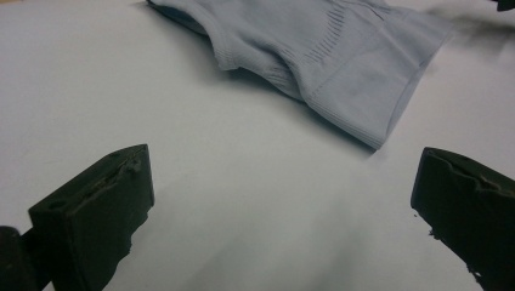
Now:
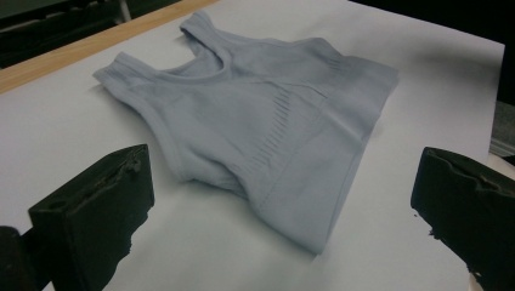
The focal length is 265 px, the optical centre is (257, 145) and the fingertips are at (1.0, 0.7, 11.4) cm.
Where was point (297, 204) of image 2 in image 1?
[352, 101]
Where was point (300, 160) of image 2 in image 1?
[355, 67]
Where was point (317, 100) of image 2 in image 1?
[374, 18]
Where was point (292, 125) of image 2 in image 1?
[346, 35]
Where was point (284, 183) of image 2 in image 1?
[339, 80]
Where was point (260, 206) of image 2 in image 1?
[313, 93]
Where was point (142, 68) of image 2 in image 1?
out of view
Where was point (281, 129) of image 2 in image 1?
[334, 37]
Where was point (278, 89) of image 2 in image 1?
[332, 4]
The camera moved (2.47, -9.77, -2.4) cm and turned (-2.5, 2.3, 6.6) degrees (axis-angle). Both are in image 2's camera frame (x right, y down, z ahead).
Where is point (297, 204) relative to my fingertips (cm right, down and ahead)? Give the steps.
Match in image 1: (352, 101)
Lens distortion: small
With the camera's turn undone = (352, 101) rotated by (2.5, -2.3, -6.6) degrees = (335, 80)
Shift in y = 80 - 204 = -124 px
Pixels from centre = 80 - 145 = -65 px
Depth = (focal length * move down - pixels from centre * move ahead) / shift = (265 * (-9.77) - (-65) * (-2.4)) / (-124) = (-2589.05 - 156) / (-124) = -2745.05 / (-124) = 22.1 cm
Right of the camera = (x - centre x) * depth / focal length = (297 - 257) * 22.1 / 265 = 3.3 cm
Down from the camera = (y - centre y) * depth / focal length = (204 - 145) * 22.1 / 265 = 4.9 cm
Offset = (right, down, depth) - fingertips = (3.3, 4.9, 22.1) - (1.0, 0.7, 11.4) = (2.3, 4.2, 10.7) cm
Would the fingertips close on that exact spot? no
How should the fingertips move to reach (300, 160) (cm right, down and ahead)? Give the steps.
Match in image 1: (355, 67)
Lens distortion: small
With the camera's turn undone = (355, 67) rotated by (2.5, -2.3, -6.6) degrees = (334, 45)
Shift in y = 45 - 160 = -115 px
Pixels from centre = 45 - 145 = -100 px
Depth = (focal length * move down - pixels from centre * move ahead) / shift = (265 * (-9.77) - (-100) * (-2.4)) / (-115) = (-2589.05 - 240) / (-115) = -2829.05 / (-115) = 24.6 cm
Right of the camera = (x - centre x) * depth / focal length = (300 - 257) * 24.6 / 265 = 4.0 cm
Down from the camera = (y - centre y) * depth / focal length = (160 - 145) * 24.6 / 265 = 1.4 cm
Offset = (right, down, depth) - fingertips = (4.0, 1.4, 24.6) - (1.0, 0.7, 11.4) = (3.0, 0.7, 13.2) cm
Would the fingertips close on that exact spot? no
